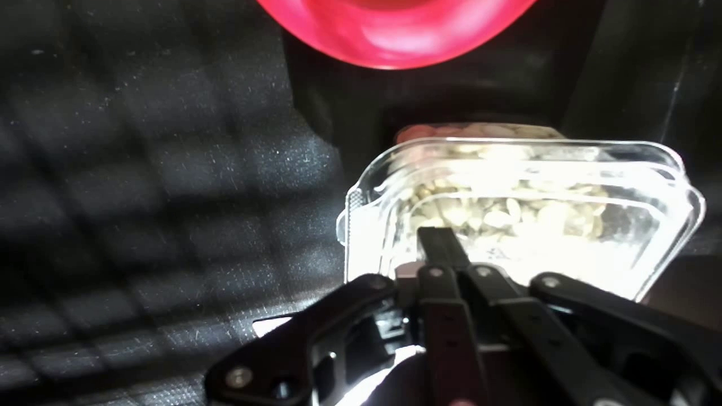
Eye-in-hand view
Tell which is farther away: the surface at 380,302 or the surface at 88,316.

the surface at 88,316

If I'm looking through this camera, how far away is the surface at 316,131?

0.217 metres

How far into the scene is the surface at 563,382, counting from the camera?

0.075 metres

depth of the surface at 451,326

0.094 metres

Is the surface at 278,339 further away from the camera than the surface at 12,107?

no

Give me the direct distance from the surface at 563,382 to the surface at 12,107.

0.251 metres

